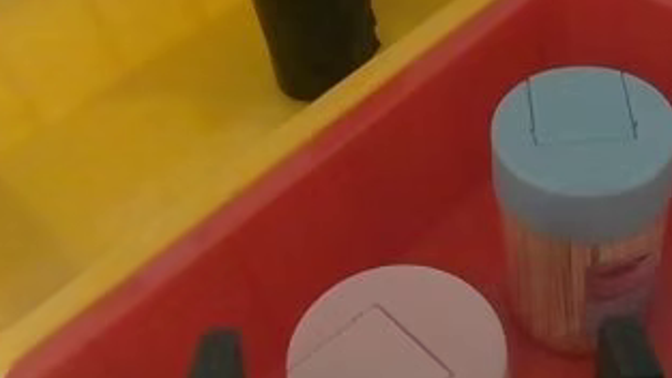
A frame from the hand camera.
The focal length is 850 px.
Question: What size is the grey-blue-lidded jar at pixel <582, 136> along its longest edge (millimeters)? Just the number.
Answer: 88

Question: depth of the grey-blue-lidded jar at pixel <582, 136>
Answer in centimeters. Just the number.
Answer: 22.2

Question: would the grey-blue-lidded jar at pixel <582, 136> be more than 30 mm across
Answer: yes

